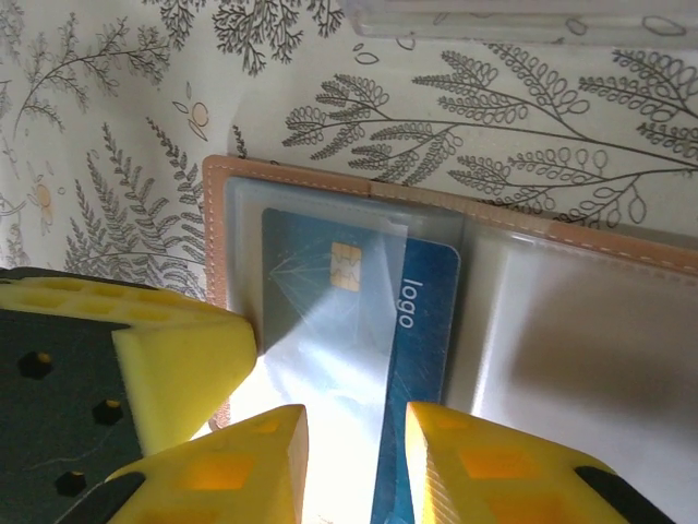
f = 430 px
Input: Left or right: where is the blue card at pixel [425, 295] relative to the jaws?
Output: Right
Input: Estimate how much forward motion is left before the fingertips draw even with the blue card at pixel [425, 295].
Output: Roughly 1.4 cm
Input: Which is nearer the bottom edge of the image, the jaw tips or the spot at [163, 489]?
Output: The spot at [163, 489]
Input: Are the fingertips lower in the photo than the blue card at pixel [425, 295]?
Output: Yes
